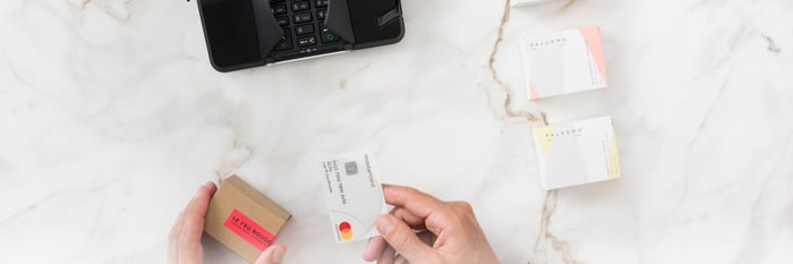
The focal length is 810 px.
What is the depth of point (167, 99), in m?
0.843
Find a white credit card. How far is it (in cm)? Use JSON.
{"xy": [352, 196], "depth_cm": 80.3}
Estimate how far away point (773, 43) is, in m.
0.900
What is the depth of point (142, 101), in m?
0.841
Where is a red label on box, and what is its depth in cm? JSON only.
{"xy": [249, 230], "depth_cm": 81.9}
